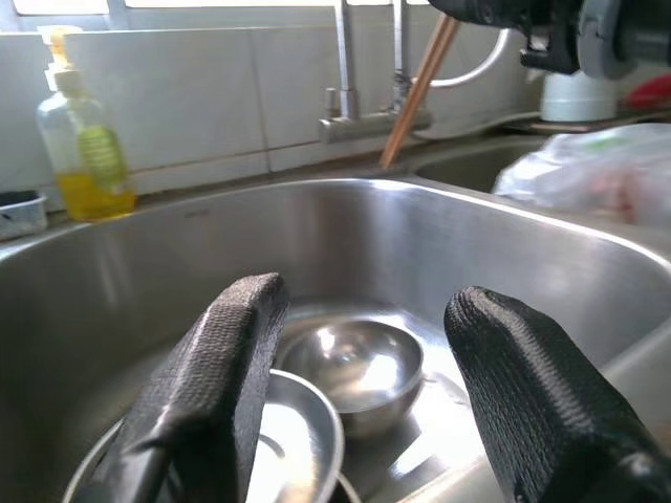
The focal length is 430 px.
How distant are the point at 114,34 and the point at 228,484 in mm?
564

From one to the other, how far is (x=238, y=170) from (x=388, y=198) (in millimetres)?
220

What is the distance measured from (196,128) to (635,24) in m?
0.495

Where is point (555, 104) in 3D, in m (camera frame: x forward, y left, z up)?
(0.730, -0.378, 0.257)

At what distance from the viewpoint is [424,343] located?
0.501m

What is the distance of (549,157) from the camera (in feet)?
1.235

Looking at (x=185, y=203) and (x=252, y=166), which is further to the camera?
(x=252, y=166)

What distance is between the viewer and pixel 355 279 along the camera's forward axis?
57.9 cm

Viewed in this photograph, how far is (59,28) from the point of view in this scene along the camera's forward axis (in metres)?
0.420

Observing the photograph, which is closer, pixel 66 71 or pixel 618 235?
pixel 618 235

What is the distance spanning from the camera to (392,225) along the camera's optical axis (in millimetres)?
531

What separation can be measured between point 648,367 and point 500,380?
0.144m

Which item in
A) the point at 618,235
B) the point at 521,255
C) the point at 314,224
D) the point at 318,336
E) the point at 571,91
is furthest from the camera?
the point at 571,91

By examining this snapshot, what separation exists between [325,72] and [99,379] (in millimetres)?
492

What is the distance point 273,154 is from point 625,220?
0.440 m

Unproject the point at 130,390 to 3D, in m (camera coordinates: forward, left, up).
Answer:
(0.463, 0.223, -0.150)

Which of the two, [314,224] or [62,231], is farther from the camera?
[314,224]

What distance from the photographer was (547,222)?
371 mm

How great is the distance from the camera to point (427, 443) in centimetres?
39.0

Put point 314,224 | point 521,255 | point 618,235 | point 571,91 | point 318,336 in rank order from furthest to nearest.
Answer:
point 571,91 → point 314,224 → point 318,336 → point 521,255 → point 618,235

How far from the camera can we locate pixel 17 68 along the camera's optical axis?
17.80 inches

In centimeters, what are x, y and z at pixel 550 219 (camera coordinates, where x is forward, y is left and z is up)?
(37.0, -18.7, 2.9)

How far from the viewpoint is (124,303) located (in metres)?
0.486
